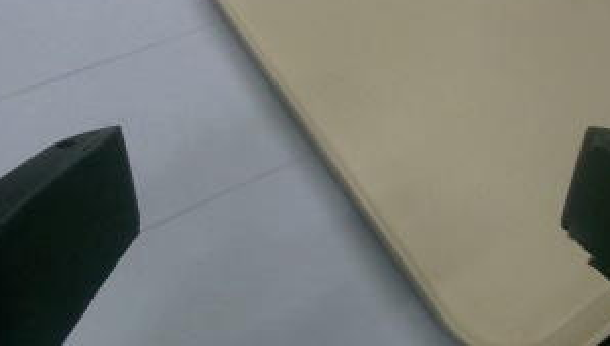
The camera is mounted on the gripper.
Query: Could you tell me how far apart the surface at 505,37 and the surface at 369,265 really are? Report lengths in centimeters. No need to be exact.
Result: 14 centimeters.
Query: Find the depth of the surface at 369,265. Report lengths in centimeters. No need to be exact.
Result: 17 centimeters.
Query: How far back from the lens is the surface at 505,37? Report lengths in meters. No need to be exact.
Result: 0.22 meters.
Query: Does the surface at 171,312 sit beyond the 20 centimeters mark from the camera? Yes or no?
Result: No.
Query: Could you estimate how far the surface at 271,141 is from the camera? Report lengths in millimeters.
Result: 189 millimeters.
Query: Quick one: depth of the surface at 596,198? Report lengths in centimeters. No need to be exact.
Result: 8 centimeters.
